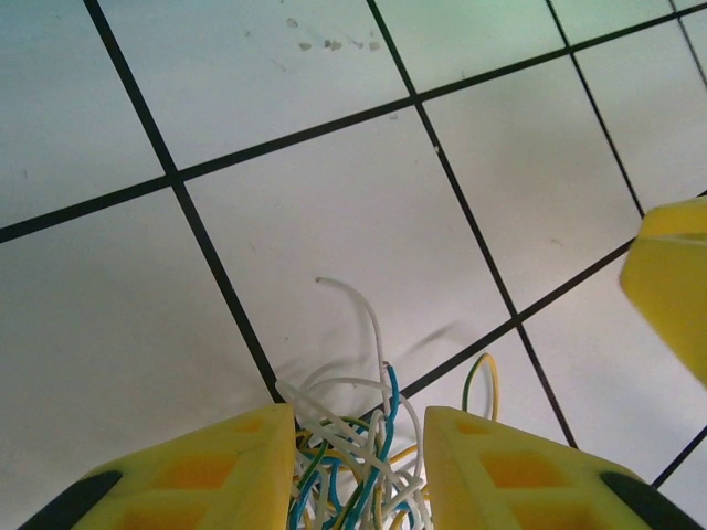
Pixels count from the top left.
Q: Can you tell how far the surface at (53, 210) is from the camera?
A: about 12.5 cm
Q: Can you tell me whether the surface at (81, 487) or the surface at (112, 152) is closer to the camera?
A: the surface at (81, 487)
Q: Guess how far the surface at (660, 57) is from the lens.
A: about 24.4 cm
